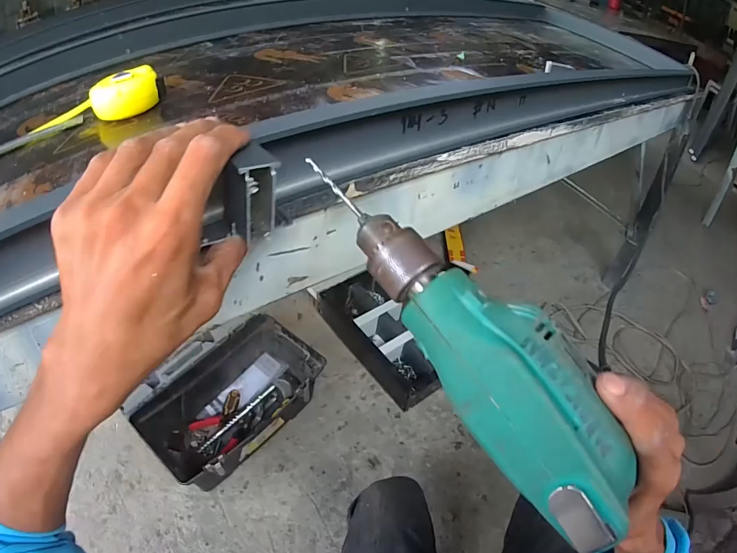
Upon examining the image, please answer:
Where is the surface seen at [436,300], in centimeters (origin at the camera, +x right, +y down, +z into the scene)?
(2.9, 1.0, 17.4)

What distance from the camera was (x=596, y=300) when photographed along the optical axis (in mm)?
1279

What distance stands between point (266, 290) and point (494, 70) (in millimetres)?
457

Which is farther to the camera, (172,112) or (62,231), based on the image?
(172,112)

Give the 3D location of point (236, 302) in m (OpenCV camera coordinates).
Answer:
(-0.095, 0.019, 0.290)

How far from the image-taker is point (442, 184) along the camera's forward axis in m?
0.344

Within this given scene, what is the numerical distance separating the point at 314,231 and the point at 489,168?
18.3cm

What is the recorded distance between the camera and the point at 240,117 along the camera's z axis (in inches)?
13.67

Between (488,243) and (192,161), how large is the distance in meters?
1.366

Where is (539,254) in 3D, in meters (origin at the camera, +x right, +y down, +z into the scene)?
(0.621, -0.075, 1.424)

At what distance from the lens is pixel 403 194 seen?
32.3cm

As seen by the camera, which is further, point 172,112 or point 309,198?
point 172,112

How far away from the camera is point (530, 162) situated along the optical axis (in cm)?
40.9

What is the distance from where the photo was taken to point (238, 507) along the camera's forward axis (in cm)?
77.8

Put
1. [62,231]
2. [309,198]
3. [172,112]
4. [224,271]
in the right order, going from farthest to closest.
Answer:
[172,112] > [309,198] > [224,271] > [62,231]

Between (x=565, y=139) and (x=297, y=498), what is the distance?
83.0 centimetres

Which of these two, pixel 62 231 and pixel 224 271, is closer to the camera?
pixel 62 231

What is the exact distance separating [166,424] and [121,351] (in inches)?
31.84

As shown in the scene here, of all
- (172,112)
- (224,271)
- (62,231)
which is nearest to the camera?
(62,231)

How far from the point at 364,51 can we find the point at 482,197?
0.973ft

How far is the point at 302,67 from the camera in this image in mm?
460

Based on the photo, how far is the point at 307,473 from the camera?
0.850 metres

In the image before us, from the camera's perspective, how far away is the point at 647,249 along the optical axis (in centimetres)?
152.2
